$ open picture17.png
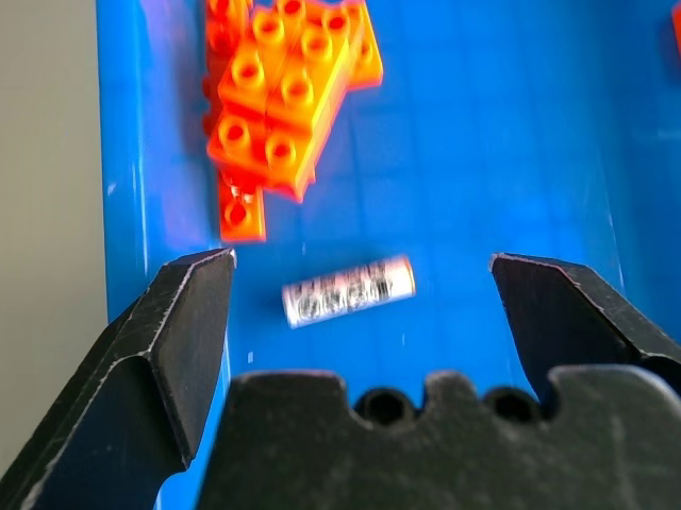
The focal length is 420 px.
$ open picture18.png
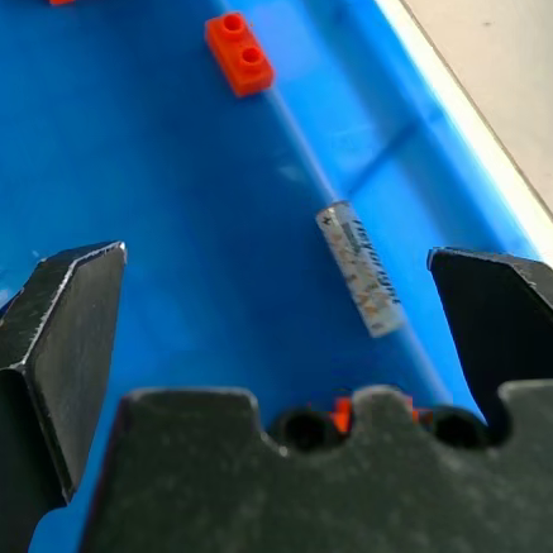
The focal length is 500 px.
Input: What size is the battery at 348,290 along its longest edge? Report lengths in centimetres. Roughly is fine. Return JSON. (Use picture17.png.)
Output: {"value_cm": 5}
